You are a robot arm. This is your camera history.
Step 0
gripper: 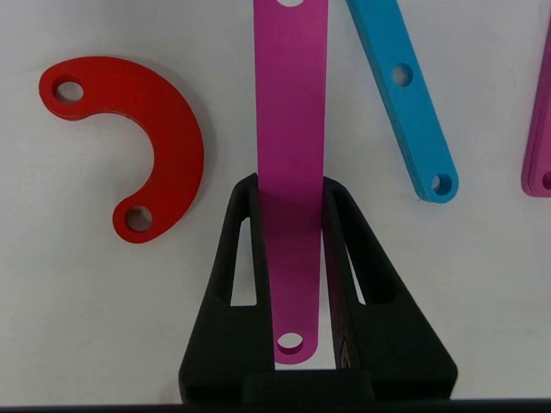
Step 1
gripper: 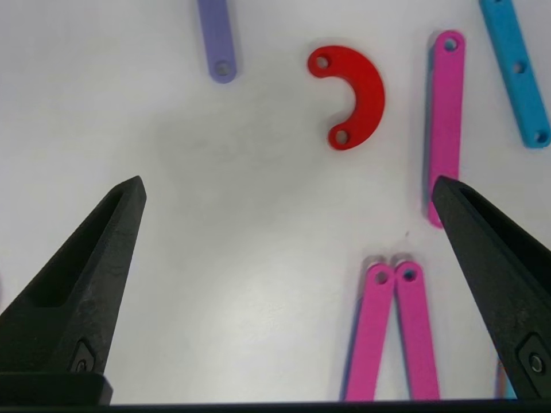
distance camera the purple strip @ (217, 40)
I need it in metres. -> approx. 0.232 meters
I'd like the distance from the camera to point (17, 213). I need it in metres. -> approx. 0.232 meters
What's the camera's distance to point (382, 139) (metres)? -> approx. 0.257 meters
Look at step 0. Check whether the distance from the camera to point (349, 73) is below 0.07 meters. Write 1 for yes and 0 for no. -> 0
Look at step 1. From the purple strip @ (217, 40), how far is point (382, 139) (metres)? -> approx. 0.128 meters
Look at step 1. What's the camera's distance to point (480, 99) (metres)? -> approx. 0.263 meters
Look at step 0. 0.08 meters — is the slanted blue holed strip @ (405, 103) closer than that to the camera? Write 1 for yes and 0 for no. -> 0
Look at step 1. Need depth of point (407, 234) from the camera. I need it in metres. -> approx. 0.265 meters
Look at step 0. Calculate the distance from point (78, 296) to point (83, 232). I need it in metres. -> approx. 0.024 meters
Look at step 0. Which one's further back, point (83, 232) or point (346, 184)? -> point (346, 184)
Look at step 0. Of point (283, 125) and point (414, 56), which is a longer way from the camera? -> point (414, 56)
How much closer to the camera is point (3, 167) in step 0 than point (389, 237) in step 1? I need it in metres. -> 0.138 meters
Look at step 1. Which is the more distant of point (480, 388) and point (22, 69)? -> point (480, 388)
